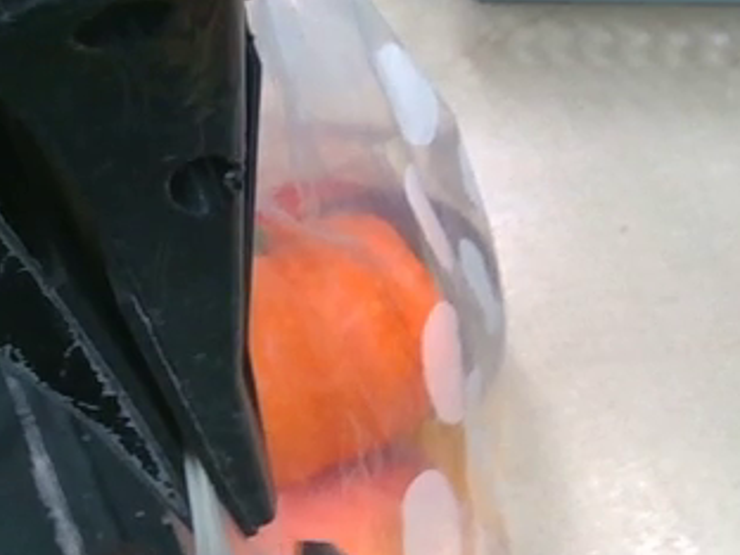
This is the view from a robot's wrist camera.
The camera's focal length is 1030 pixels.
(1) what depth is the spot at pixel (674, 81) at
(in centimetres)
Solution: 43.8 centimetres from the camera.
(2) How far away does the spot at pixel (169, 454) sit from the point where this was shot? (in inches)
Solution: Around 5.6 inches.
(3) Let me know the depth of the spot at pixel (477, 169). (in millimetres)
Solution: About 441 millimetres.
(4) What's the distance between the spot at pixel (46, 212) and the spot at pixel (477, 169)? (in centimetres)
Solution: That's roughly 34.1 centimetres.
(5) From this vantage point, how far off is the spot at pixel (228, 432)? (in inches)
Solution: The depth is 5.5 inches.
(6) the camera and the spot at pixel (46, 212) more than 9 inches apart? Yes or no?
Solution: no
